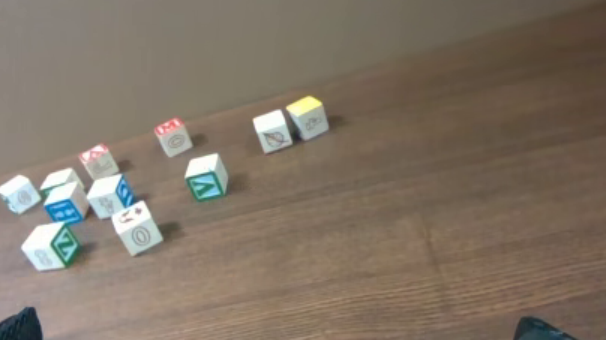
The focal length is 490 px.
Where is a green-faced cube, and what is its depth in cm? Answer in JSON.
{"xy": [51, 246], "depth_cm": 41.7}
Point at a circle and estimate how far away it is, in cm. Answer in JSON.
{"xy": [138, 235], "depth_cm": 40.8}
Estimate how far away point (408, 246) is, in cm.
33.0
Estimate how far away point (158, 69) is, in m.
0.592
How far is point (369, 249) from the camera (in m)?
0.338
